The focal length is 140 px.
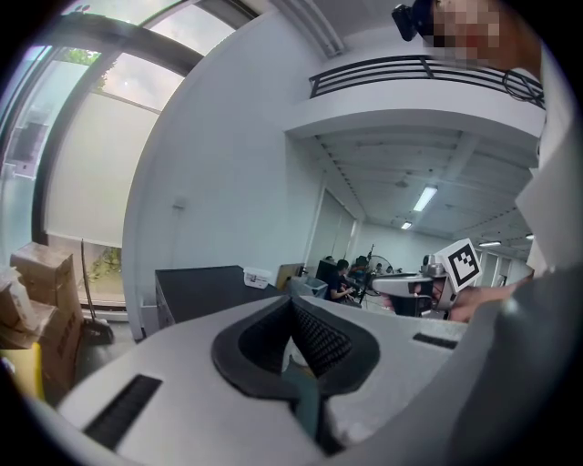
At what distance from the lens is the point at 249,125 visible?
3.762ft

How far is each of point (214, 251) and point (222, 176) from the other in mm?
690

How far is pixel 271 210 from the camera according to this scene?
64.23 inches

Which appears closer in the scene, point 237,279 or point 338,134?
point 237,279

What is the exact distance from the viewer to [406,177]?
1.97 meters

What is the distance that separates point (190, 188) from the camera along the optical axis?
91.6 centimetres

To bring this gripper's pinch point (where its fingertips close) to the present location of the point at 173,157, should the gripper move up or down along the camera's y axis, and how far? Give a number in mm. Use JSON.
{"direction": "up", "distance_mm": 582}

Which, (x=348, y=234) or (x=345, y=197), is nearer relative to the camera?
(x=345, y=197)

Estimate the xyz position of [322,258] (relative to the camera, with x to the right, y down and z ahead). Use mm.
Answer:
(818, 754, 3468)

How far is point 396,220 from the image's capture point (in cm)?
451.3

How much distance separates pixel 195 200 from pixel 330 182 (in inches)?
100.86

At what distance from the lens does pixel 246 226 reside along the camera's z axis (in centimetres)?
139.9

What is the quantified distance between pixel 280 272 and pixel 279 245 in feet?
1.42

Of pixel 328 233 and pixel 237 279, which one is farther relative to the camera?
pixel 328 233

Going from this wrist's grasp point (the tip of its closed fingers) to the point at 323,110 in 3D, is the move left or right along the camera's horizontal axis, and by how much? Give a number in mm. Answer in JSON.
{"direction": "right", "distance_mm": 346}

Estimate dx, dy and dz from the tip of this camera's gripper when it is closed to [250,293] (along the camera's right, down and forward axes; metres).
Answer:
(-0.228, 0.299, 0.582)

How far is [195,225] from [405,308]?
4.259 feet

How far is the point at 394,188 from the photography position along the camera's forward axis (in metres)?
2.57

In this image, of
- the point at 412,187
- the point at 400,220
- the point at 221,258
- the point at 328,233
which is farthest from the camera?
the point at 400,220

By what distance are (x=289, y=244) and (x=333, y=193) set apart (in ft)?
6.28

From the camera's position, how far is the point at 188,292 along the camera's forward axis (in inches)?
20.29

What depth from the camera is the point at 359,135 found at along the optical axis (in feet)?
4.93

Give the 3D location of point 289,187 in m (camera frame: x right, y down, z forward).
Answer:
(-0.016, -0.553, 1.799)

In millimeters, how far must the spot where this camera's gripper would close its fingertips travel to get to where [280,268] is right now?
1935

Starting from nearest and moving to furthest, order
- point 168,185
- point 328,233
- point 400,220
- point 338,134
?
point 168,185 < point 338,134 < point 328,233 < point 400,220

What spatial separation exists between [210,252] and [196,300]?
2.419 feet

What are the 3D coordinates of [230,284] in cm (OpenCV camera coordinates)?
(-34.8, 32.0, 72.3)
